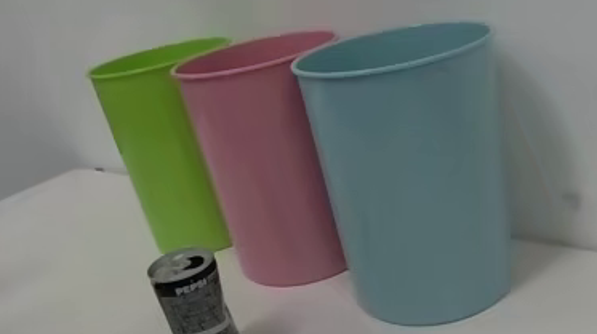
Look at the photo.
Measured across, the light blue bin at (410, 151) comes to 143 mm.
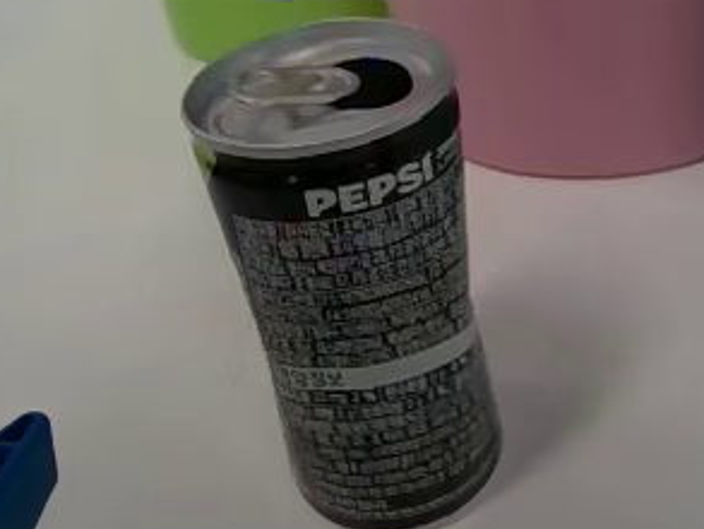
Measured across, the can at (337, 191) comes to 43 mm.
